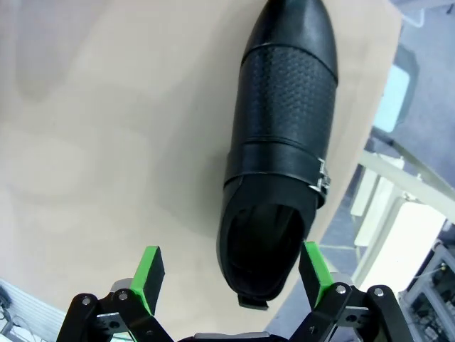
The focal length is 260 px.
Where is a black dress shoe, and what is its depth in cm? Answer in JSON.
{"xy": [277, 181], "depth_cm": 15.0}
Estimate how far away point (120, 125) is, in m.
0.239
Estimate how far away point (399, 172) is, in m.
0.537
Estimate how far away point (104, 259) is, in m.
0.310
